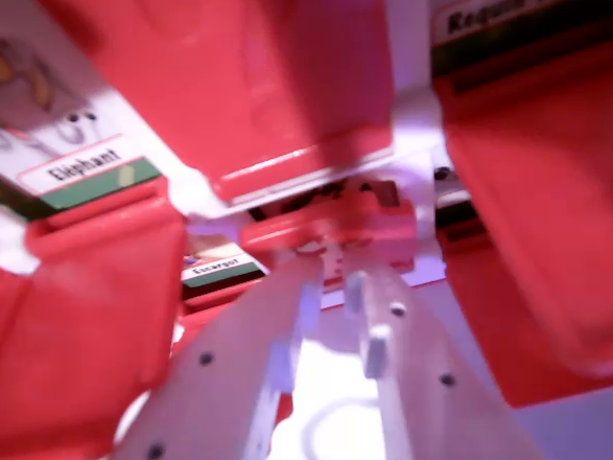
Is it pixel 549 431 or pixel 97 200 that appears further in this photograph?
pixel 549 431

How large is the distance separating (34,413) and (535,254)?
0.05 meters

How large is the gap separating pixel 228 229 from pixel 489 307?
0.05 metres

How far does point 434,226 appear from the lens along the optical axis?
0.08 m

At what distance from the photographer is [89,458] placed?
0.113 feet

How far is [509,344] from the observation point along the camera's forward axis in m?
0.06

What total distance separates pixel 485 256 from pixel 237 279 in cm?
5.6

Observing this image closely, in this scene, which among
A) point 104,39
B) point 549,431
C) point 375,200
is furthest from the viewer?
point 549,431

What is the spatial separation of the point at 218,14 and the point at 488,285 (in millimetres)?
63

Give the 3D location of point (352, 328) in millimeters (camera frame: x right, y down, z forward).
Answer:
(13, 28, 105)

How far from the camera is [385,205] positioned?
0.202 feet

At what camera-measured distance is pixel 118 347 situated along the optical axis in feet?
0.14

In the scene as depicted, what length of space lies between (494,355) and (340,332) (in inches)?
1.97

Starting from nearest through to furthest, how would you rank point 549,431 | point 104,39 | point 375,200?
point 104,39
point 375,200
point 549,431

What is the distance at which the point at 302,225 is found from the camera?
53mm

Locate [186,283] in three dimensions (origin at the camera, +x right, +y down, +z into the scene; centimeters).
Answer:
(-3.0, 1.4, 9.2)

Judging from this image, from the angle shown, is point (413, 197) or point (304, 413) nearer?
point (413, 197)

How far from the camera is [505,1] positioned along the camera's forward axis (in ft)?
0.14

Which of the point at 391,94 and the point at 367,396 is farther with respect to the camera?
the point at 367,396

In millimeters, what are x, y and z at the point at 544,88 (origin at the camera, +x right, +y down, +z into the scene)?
(28, -16, 42)

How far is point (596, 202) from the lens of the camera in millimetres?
35

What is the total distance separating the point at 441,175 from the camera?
0.07 metres
